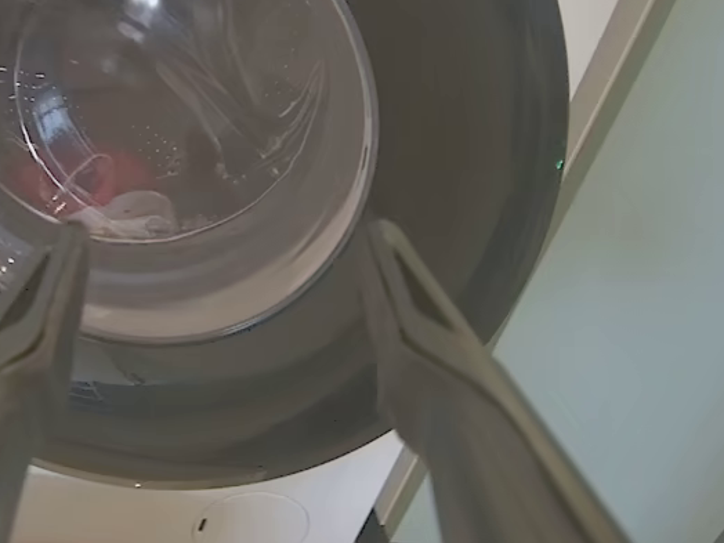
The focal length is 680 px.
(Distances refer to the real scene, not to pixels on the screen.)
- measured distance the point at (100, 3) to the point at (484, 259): 286 mm
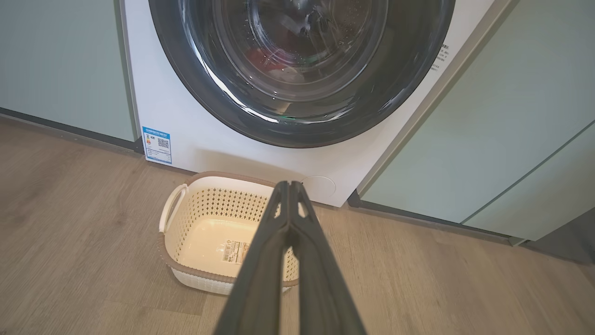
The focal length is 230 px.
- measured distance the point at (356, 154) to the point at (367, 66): 223 mm
